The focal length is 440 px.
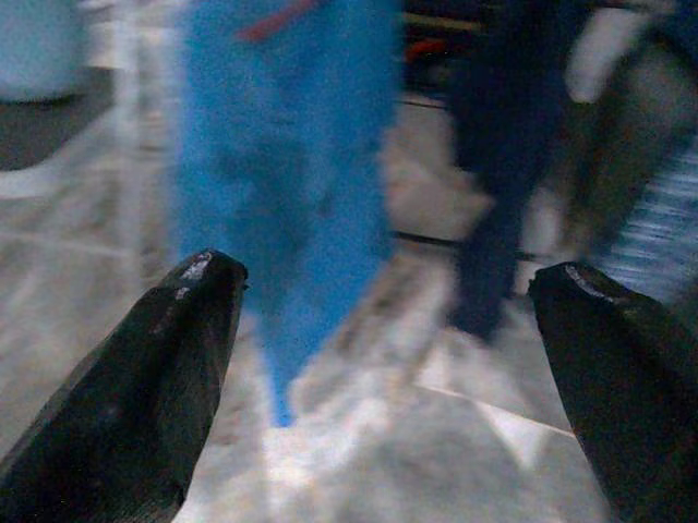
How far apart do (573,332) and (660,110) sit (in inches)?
41.20

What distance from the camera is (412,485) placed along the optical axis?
74.8 centimetres

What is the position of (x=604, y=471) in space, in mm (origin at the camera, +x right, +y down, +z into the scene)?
(44, 37, 77)

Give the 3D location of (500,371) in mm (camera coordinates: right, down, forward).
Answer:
(303, 234, 901)

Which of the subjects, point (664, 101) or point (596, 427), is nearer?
point (596, 427)

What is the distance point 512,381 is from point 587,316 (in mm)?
887

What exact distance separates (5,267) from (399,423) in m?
0.90

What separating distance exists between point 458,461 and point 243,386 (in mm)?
413

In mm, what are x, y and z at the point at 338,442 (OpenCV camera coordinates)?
(-22, 331, 783)

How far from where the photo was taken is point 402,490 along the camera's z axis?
2.429 feet

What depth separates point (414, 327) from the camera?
3.124 feet

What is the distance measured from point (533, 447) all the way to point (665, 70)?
815mm

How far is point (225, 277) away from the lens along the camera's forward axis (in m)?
0.09

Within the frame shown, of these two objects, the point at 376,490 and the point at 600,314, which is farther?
the point at 376,490

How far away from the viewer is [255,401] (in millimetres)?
820

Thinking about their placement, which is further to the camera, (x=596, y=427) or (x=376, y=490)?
(x=376, y=490)

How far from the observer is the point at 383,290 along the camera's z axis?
1.01 meters

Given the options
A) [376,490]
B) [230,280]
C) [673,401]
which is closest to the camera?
[673,401]

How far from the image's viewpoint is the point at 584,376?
80 mm

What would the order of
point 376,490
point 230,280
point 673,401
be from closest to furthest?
point 673,401 < point 230,280 < point 376,490

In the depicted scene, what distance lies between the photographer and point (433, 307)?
0.99 metres

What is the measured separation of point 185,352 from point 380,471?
2.563 ft

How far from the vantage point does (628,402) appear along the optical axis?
0.224 feet
